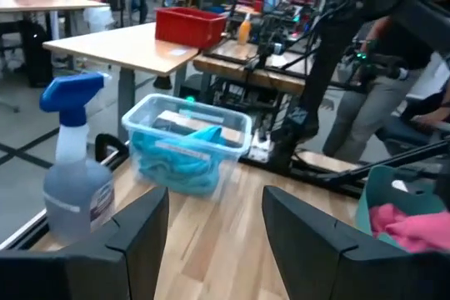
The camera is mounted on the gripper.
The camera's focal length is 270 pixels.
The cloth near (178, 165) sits 447 millimeters from the gripper's fingertips.
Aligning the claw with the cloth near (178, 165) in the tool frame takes 44 millimeters left and 159 millimeters down.
